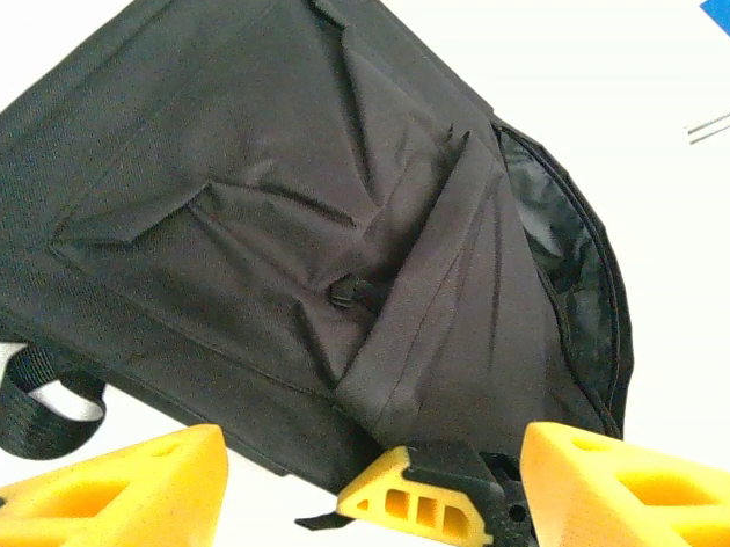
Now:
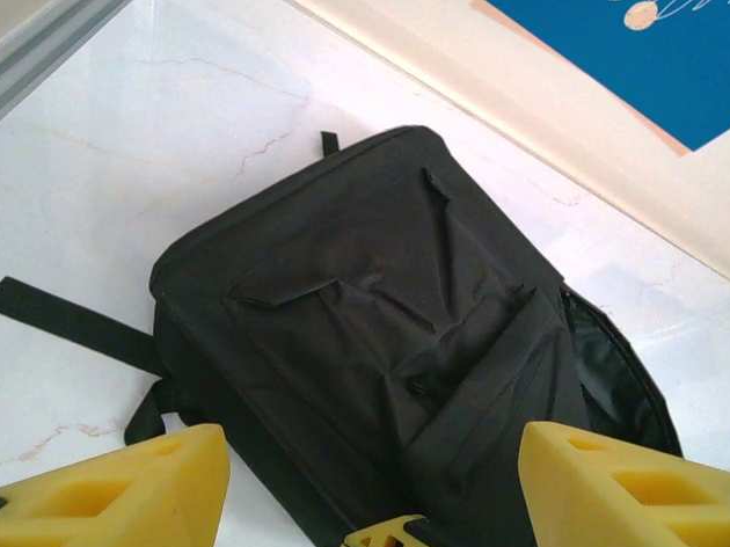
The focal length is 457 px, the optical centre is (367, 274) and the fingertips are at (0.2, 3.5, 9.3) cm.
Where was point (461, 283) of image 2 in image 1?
[379, 148]
